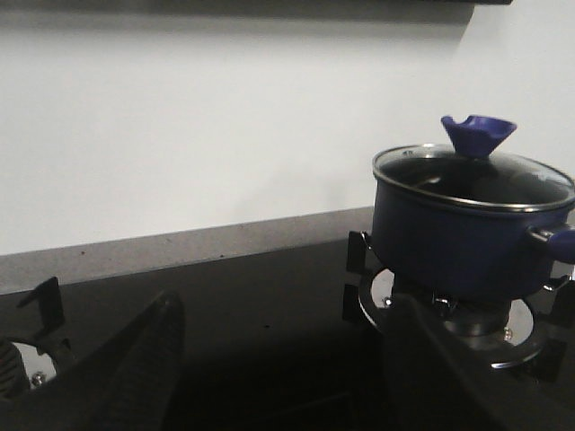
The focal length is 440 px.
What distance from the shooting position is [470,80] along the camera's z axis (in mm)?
674

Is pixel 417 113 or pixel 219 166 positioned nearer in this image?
pixel 219 166

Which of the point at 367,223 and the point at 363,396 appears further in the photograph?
the point at 367,223

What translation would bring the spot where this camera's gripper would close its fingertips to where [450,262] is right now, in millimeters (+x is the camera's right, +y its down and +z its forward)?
(127, 18, 232)

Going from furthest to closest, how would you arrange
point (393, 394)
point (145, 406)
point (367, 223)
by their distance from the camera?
point (367, 223) > point (393, 394) > point (145, 406)

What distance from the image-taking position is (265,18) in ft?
1.76

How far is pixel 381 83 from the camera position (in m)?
0.62

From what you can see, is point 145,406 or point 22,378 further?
point 22,378

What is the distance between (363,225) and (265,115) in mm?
206

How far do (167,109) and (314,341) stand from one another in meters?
0.32

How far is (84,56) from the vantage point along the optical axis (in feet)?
1.57

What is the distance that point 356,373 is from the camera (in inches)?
14.39

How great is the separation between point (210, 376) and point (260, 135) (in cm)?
32.2

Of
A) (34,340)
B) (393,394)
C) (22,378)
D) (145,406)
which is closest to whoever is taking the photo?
(145,406)

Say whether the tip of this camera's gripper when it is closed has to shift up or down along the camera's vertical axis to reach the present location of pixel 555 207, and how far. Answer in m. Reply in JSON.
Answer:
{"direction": "up", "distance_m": 0.025}

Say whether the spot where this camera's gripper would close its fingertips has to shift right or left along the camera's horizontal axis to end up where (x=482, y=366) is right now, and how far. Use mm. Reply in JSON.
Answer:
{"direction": "right", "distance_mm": 35}

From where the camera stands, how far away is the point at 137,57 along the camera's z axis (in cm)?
50.0

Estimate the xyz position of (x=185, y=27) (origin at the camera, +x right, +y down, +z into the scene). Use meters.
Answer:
(-0.117, -0.193, 0.507)

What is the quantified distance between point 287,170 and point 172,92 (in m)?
0.19

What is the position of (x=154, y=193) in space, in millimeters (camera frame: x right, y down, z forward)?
(-169, -5, 565)

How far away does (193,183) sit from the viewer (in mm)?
578

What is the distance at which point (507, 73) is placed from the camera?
69.4 centimetres

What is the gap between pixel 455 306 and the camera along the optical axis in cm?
35.6

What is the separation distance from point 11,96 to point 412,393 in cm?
51.2

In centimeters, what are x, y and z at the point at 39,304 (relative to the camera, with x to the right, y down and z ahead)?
(-20.6, 8.9, 37.0)

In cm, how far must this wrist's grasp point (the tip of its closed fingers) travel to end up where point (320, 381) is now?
26.9

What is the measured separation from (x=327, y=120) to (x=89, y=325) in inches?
15.10
